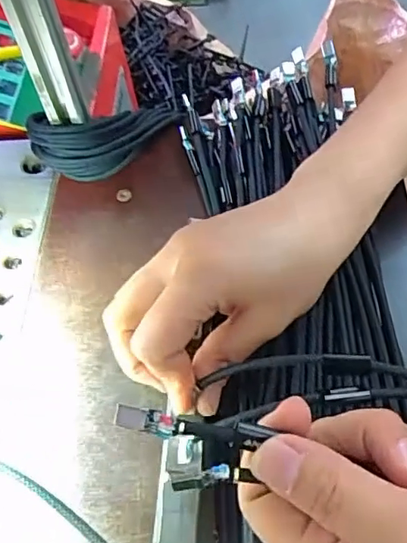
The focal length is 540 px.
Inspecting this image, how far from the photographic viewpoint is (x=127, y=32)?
27.99 inches

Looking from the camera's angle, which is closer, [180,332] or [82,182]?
[180,332]

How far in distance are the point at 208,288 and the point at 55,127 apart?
16.4 centimetres

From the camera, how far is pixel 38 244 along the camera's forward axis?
0.34 metres

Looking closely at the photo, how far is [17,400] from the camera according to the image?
29.1 centimetres

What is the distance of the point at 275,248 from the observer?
23.2 cm

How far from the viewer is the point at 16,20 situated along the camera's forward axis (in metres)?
0.27

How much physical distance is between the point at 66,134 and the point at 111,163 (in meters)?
0.04

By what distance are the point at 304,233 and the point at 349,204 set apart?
0.03m

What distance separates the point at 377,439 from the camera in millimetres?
177

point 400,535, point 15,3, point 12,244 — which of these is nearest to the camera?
point 400,535

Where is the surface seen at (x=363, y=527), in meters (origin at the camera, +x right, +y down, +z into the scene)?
(0.045, 0.071, 0.154)

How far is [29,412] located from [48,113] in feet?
0.56

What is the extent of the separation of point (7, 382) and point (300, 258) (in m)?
0.17

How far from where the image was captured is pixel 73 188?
359 millimetres

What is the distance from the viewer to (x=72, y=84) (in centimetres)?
30.4

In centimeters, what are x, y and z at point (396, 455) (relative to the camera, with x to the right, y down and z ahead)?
(6.1, 5.8, 17.2)

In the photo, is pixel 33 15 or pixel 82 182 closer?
pixel 33 15

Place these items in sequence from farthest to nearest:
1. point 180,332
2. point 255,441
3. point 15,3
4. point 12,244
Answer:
point 12,244, point 15,3, point 180,332, point 255,441

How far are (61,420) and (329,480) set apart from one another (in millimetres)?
163

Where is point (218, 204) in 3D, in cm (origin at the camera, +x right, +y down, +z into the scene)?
(0.9, -4.2, 33.2)

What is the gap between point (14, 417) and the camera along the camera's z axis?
286 mm

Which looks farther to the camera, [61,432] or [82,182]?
[82,182]
